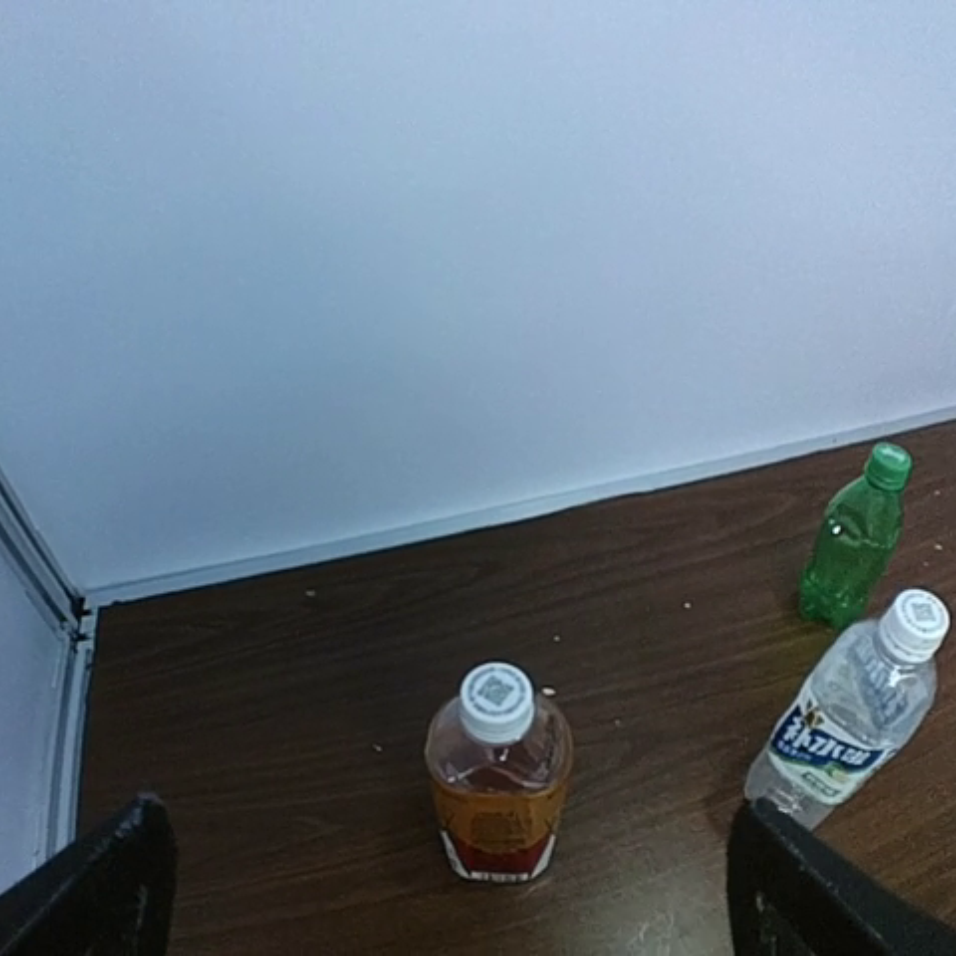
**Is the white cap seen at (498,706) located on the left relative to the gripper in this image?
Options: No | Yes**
No

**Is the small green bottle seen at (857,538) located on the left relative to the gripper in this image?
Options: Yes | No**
No

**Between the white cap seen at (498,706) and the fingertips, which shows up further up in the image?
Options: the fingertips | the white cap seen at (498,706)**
the white cap seen at (498,706)

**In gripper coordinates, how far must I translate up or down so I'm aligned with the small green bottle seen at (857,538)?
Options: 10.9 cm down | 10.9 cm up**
10.9 cm down

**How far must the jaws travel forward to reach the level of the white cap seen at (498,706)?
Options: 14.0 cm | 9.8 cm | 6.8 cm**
14.0 cm

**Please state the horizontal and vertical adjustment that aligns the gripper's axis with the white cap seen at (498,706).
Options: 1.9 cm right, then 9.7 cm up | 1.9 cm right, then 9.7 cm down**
1.9 cm right, then 9.7 cm down

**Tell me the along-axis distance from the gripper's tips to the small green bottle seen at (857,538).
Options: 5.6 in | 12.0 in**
12.0 in

